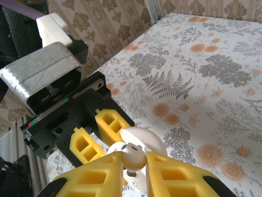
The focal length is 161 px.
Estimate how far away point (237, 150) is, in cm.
27.4
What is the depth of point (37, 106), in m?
0.10
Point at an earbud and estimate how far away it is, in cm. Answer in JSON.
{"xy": [133, 158], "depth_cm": 8.6}
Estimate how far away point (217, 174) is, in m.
0.26
